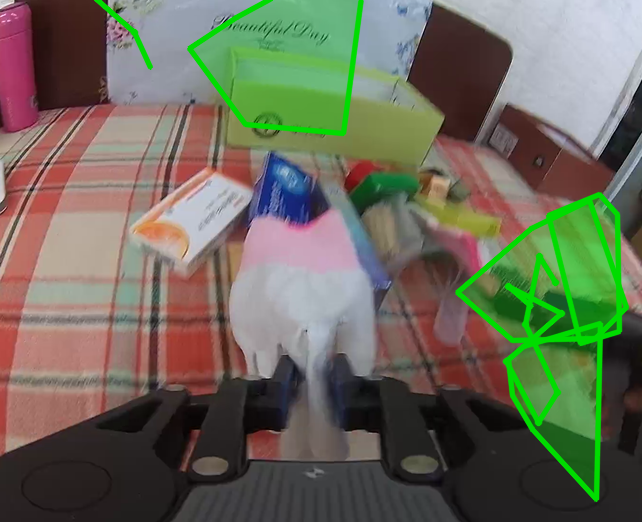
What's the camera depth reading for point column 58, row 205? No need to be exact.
About 28 cm.
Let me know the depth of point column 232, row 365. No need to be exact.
It's about 23 cm away.
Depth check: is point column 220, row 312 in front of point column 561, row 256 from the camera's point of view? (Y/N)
Y
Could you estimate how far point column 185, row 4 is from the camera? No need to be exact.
About 37 cm from the camera.
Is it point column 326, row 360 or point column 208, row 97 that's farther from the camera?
Probably point column 208, row 97.
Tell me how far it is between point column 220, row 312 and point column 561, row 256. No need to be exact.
51 cm
